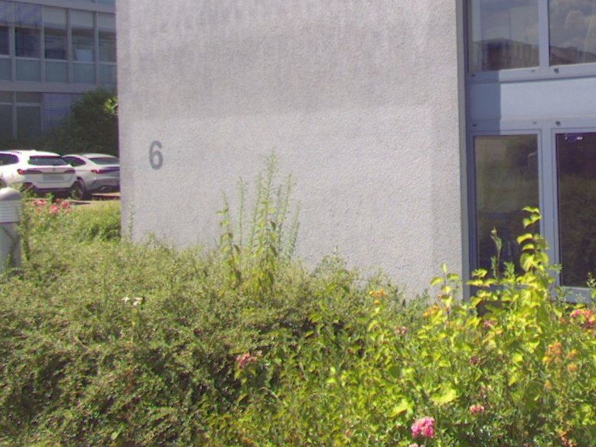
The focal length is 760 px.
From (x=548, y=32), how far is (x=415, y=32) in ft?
4.99

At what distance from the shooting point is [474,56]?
8.12 metres

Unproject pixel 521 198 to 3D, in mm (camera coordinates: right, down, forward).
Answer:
(2504, -248, 8294)

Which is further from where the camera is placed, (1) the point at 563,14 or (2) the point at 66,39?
(2) the point at 66,39

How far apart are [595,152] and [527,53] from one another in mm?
2886

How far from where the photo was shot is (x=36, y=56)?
114ft

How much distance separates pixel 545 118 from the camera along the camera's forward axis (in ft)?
24.3

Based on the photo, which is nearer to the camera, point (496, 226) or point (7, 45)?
point (496, 226)

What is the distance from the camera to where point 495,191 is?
8.55m

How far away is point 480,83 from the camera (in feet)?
25.8

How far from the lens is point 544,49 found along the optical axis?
7340 millimetres

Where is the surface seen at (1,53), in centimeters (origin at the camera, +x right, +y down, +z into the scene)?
(-1378, -790, 3809)

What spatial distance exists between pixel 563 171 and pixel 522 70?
1106 millimetres

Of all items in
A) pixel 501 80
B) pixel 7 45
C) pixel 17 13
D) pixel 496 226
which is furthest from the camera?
pixel 7 45

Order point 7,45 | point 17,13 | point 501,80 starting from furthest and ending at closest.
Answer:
point 7,45
point 17,13
point 501,80

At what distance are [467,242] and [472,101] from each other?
149 centimetres

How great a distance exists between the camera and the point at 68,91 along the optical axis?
34.6 m

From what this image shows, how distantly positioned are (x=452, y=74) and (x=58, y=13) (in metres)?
30.4

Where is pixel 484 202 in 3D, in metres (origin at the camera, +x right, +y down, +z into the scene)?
(2.11, -0.21, 8.39)

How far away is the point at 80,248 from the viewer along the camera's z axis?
7.92 m

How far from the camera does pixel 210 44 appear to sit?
33.6 feet

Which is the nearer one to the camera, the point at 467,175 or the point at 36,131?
the point at 467,175

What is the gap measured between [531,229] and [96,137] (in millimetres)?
24710
